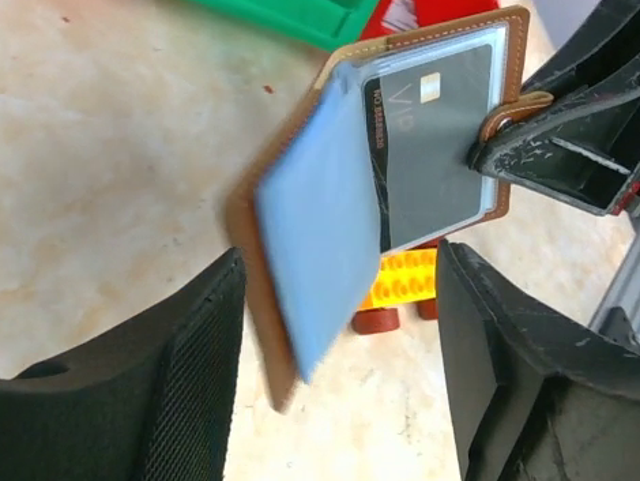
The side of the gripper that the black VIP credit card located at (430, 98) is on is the right.
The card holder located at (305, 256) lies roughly 2 centimetres from the fingertips.
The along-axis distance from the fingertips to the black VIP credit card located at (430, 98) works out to 8 centimetres.
